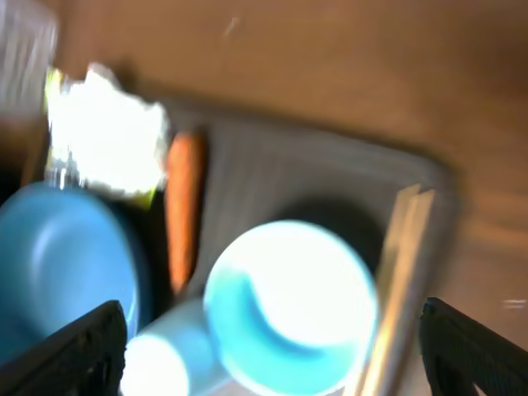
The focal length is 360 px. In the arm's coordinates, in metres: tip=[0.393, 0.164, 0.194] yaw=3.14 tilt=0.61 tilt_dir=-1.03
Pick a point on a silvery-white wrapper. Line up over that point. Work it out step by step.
Silvery-white wrapper: pixel (108, 128)
Where the gripper would land: (344, 270)
Gap right in the picture ≈ -0.219 m
Gap up in the picture ≈ 0.121 m
Picture right, in the arm's axes = (cos(yaw), sin(yaw)) = (cos(3.14), sin(3.14)) = (-1.000, 0.002)
Picture up, in the arm's axes = (-sin(yaw), cos(yaw)) = (-0.002, -1.000)
Move = gap right · picture right + gap up · picture up = -0.219 · (-1.000, 0.002) + 0.121 · (-0.002, -1.000) = (0.219, -0.121) m
Target = tip + move = (0.393, 0.164) + (0.219, -0.121) = (0.612, 0.043) m
Distance to move = √(0.219² + (-0.121)²) = 0.250 m
Lined up already (within 0.02 m)? 0.250 ≥ 0.02, so no
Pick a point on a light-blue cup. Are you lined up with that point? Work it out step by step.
Light-blue cup: pixel (275, 332)
Where the gripper would land: (344, 270)
Gap right in the picture ≈ -0.062 m
Gap up in the picture ≈ -0.058 m
Picture right, in the arm's axes = (cos(yaw), sin(yaw)) = (cos(3.14), sin(3.14)) = (-1.000, 0.002)
Picture up, in the arm's axes = (-sin(yaw), cos(yaw)) = (-0.002, -1.000)
Move = gap right · picture right + gap up · picture up = -0.062 · (-1.000, 0.002) + (-0.058) · (-0.002, -1.000) = (0.062, 0.058) m
Target = tip + move = (0.393, 0.164) + (0.062, 0.058) = (0.455, 0.222) m
Distance to move = √(0.062² + 0.058²) = 0.085 m
Lined up (within 0.02 m)? 0.085 ≥ 0.02, so no
